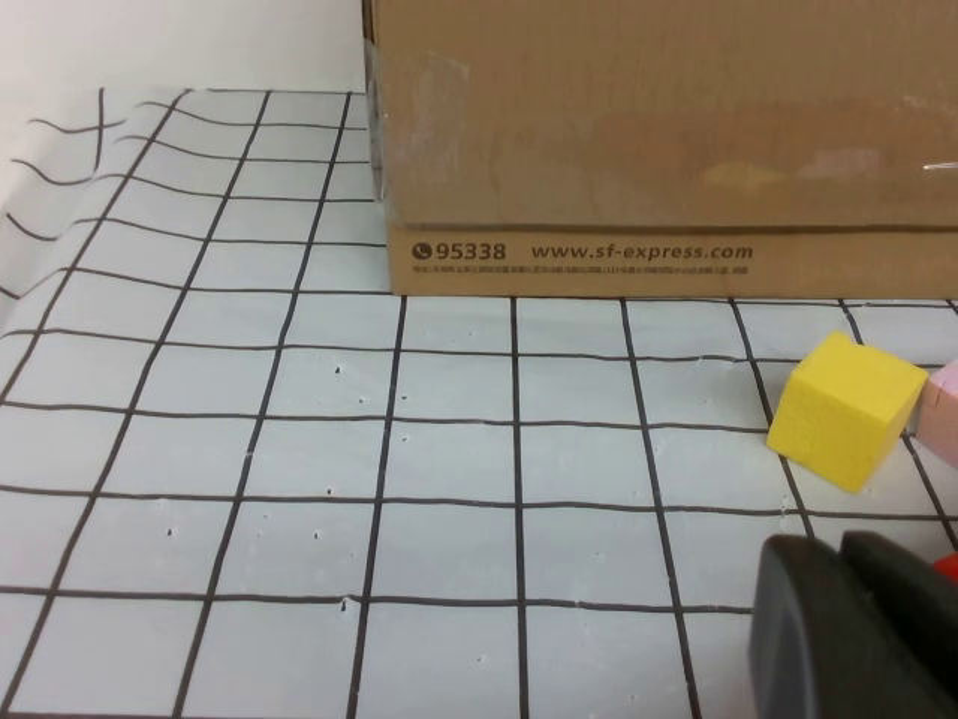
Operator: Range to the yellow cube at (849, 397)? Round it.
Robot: Close to 32 centimetres.
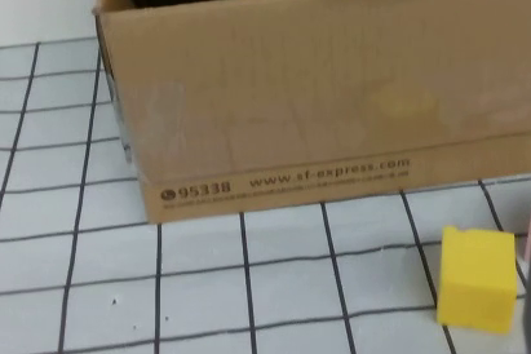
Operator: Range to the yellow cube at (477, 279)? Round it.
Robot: Close to 39 centimetres.
